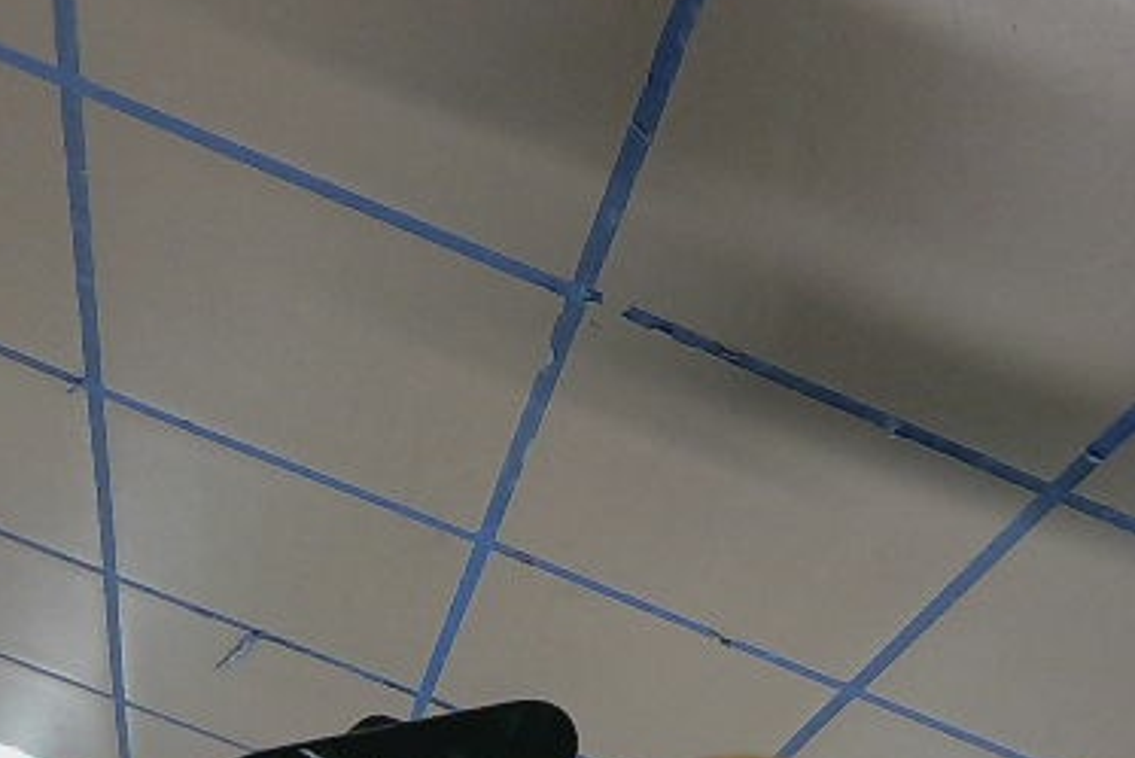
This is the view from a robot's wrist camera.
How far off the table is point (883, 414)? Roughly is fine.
0 centimetres

